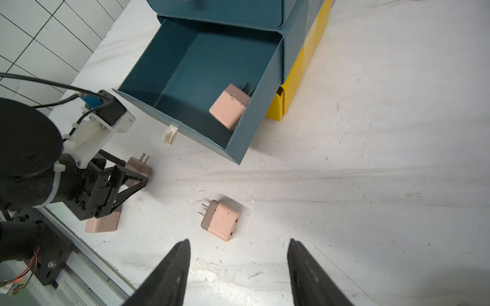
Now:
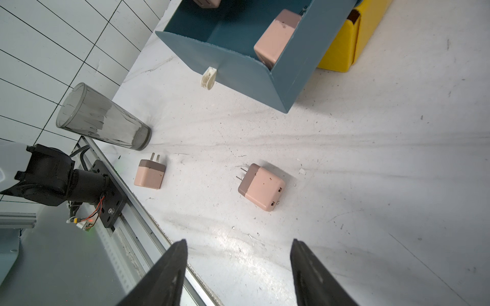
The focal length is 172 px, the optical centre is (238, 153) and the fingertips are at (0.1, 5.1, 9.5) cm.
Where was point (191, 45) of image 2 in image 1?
[153, 110]
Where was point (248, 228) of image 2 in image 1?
[211, 258]
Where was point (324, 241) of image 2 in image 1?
[272, 258]
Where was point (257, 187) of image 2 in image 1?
[217, 221]
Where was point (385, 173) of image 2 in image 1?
[308, 200]
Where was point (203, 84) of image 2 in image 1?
[166, 140]
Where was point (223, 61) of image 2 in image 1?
[183, 129]
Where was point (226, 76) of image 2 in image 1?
[185, 133]
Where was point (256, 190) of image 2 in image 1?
[217, 224]
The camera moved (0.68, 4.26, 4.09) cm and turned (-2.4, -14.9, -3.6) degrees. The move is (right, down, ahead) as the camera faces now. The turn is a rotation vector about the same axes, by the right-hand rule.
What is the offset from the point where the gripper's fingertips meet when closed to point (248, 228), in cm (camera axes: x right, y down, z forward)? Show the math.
Match in image 1: (211, 258)
Lens distortion: small, but non-square pixels can throw off triangulation
Estimated depth ≈ 22.6 cm
Right of the camera ≈ 1.3 cm
Down from the camera ≈ 9.3 cm
From the fingertips = (right, down, depth) - fingertips = (1.3, 9.3, 22.6) - (0.1, 5.1, 9.5) = (1.2, 4.2, 13.1) cm
Between the fingers? no
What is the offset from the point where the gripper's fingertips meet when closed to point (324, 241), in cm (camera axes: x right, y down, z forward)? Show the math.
Match in image 1: (272, 258)
Lens distortion: small, but non-square pixels can throw off triangulation
Estimated depth ≈ 18.4 cm
Right of the camera ≈ 9.2 cm
Down from the camera ≈ 8.9 cm
From the fingertips = (right, down, depth) - fingertips = (9.2, 8.9, 18.4) - (0.1, 5.1, 9.5) = (9.1, 3.8, 8.9) cm
Between the fingers? no
